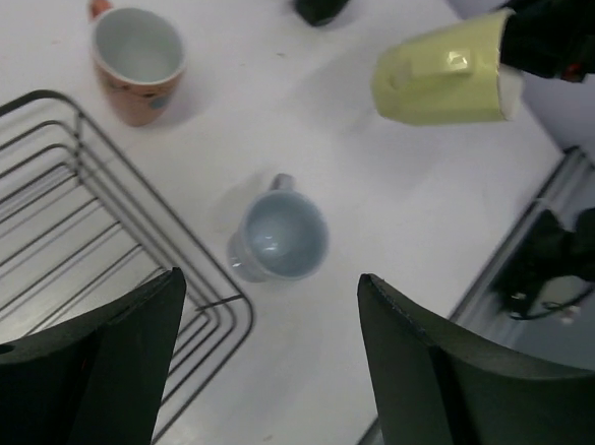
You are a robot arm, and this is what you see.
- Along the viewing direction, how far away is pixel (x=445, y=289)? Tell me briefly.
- Estimated at 550 millimeters.
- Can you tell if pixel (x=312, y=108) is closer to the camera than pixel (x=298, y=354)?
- no
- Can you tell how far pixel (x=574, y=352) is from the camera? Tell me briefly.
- It's about 623 millimeters away.
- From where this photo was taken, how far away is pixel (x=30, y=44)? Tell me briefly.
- About 410 millimeters.
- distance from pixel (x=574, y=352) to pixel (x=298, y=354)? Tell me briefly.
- roughly 472 millimeters
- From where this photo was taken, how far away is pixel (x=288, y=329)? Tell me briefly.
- Approximately 443 millimeters.
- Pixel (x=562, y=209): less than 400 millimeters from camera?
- no
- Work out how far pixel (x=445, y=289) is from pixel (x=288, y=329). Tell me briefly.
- Around 241 millimeters.
